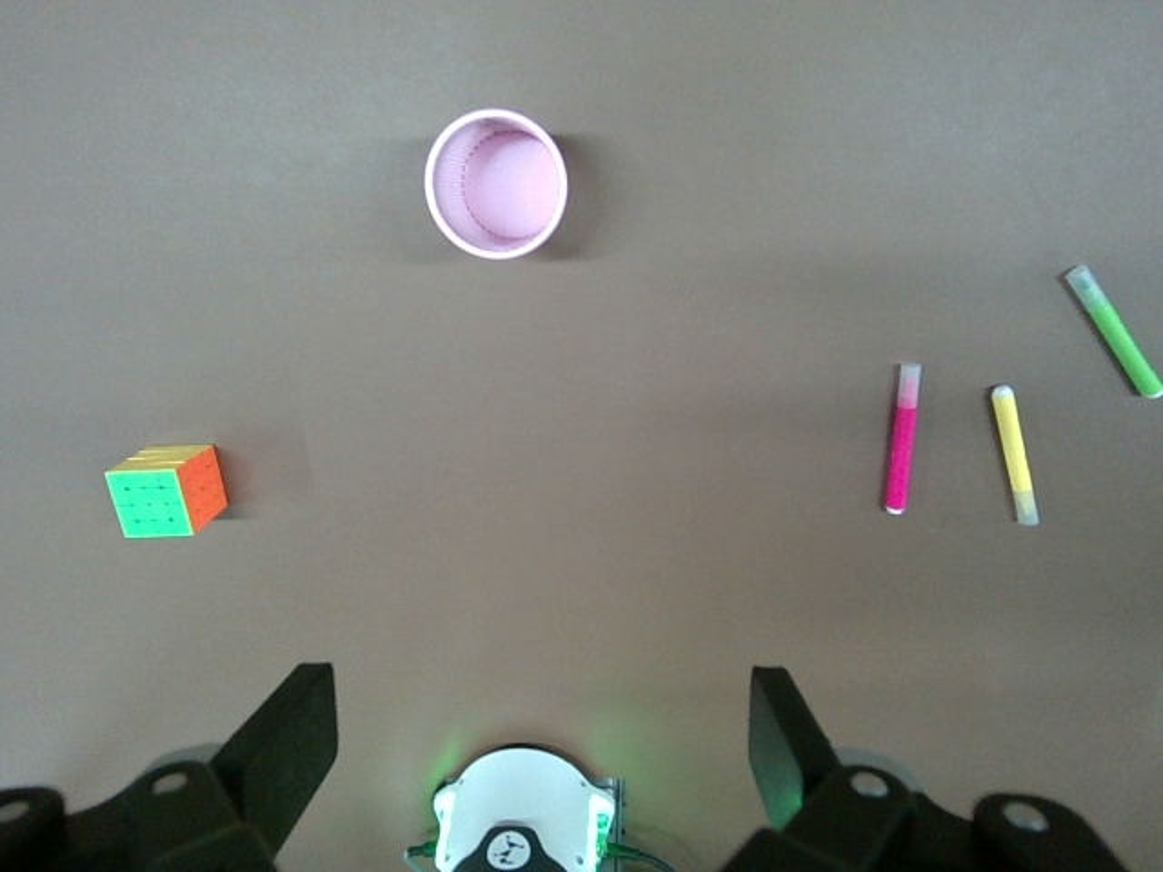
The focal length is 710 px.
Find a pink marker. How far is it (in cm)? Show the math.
Location: (911, 371)
Edges: (894, 513), (910, 363)
Span in pixels = √((910 − 894)² + (513 − 363)²) = 151 px
Real span ≈ 13.0 cm
Distance = focal length × real span ÷ span in pixels = 710 × 13.0 ÷ 151 = 61.1 cm
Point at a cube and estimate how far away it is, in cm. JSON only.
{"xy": [168, 491], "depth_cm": 56.5}
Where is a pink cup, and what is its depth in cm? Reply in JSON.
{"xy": [495, 173], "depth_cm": 51.9}
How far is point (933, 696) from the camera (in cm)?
68.4
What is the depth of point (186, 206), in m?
0.543
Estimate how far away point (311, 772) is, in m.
0.136
